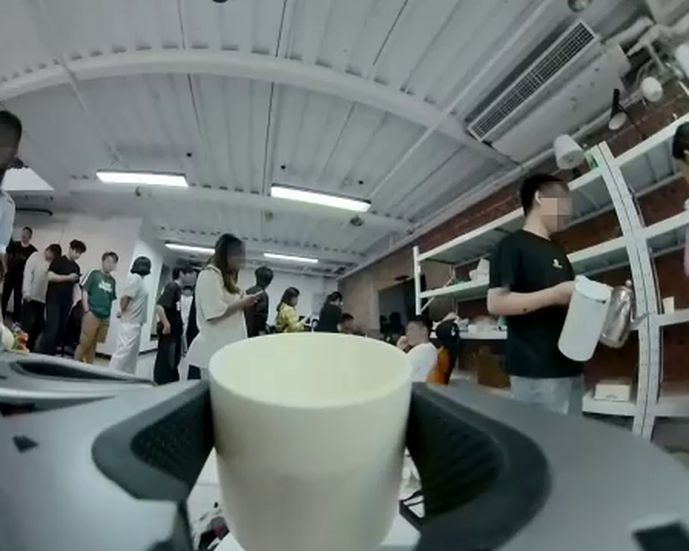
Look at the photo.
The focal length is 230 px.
The spot at pixel (362, 85) and the spot at pixel (184, 240): which is further from the camera? Tell me briefly. the spot at pixel (184, 240)
Compare the depth of the spot at pixel (501, 140) and the spot at pixel (310, 152). Which is farther? Tell me briefly. Probably the spot at pixel (310, 152).
Estimate depth: the spot at pixel (407, 77). Tell me briefly. 1.62 m or so.
Is the camera more than 1 m away from the spot at pixel (451, 158)? Reply YES or NO. YES
Kindly provide the distance between the spot at pixel (451, 158) and the spot at pixel (312, 123). Answer in a sentence. They're about 1.75 m apart.
is the camera less than 1.1 m away from the spot at pixel (312, 123)
Reply YES or NO. NO
How far from the spot at pixel (407, 77) is the spot at pixel (362, 85)? Tell me briefly. About 0.41 m, straight-line.
